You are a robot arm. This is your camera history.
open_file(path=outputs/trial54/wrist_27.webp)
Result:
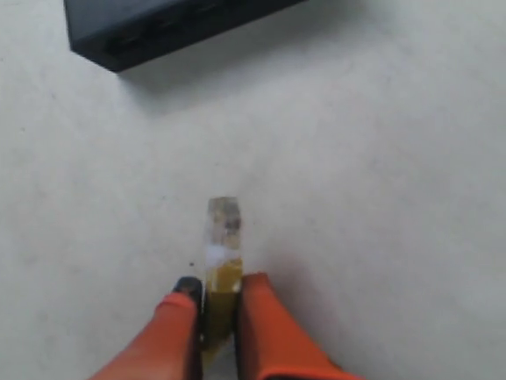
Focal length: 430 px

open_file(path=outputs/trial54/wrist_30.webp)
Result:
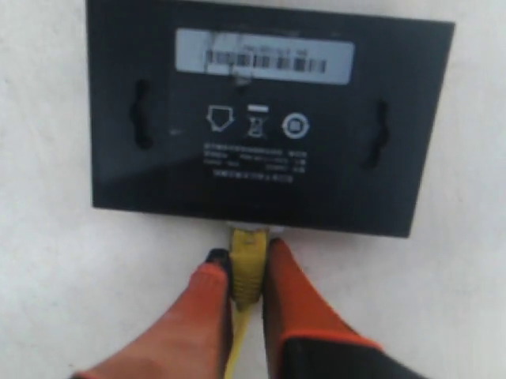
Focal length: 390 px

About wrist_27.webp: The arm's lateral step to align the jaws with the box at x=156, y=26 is 0.8 in to the left.
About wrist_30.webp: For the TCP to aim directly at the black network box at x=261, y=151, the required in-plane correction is 0.1 in to the right and 1.8 in up.
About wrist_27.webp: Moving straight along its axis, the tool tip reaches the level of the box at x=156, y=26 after 1.7 in.
